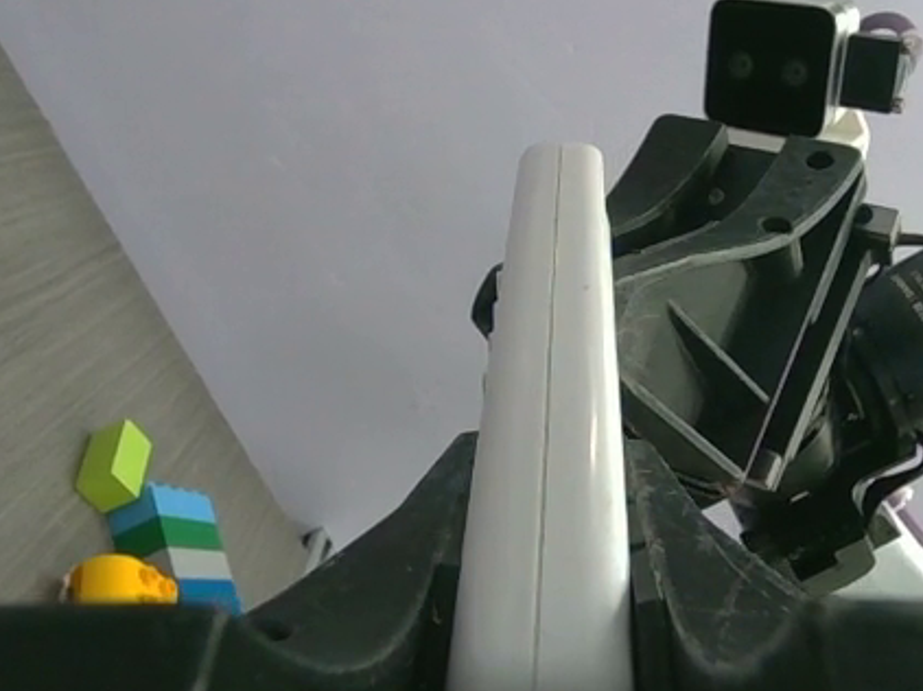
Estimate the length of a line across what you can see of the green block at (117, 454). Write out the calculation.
True span ≈ 5.6 cm
Edge pixels: (100, 510), (129, 421)
Apparent span = √((129 − 100)² + (510 − 421)²) = 94 px
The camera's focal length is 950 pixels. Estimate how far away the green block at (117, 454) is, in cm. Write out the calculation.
Distance = focal length × true span / apparent span = 950 × 5.6 / 94 = 56.6 cm
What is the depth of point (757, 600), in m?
0.082
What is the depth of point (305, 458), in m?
0.822
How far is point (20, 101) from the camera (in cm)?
68.2
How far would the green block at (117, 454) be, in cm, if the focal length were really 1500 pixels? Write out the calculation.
Distance = focal length × true span / apparent span = 1500 × 5.6 / 94 = 89.4 cm
